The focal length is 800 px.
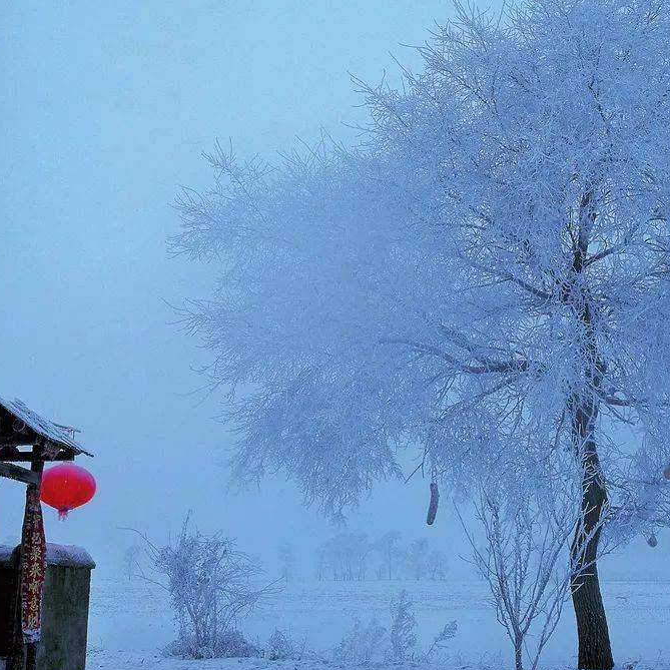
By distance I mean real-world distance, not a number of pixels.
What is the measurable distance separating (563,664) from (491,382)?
445cm

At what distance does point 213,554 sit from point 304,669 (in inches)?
167

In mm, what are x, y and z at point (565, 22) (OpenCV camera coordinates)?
(3249, -4405, 11007)

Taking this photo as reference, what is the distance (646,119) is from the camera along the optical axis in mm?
10599

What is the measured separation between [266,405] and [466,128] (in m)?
5.45

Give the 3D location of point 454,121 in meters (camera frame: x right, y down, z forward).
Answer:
(1.78, -3.19, 11.76)

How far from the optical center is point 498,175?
38.5ft

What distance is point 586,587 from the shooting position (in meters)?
11.1

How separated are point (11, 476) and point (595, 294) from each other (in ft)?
25.2

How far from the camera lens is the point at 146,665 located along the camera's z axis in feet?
40.6

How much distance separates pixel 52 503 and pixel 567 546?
21.2ft

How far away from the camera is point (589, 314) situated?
11.0m

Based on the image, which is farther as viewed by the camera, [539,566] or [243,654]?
[243,654]

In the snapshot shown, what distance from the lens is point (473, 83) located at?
12016 mm

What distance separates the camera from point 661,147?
10.4m

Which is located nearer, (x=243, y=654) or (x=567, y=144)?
(x=567, y=144)

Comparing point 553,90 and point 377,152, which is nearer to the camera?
point 553,90

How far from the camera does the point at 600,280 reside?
11.1 m

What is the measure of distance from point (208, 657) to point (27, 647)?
18.3ft

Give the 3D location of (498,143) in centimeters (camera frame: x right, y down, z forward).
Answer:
(243, -285, 1176)

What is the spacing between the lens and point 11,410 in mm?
8600
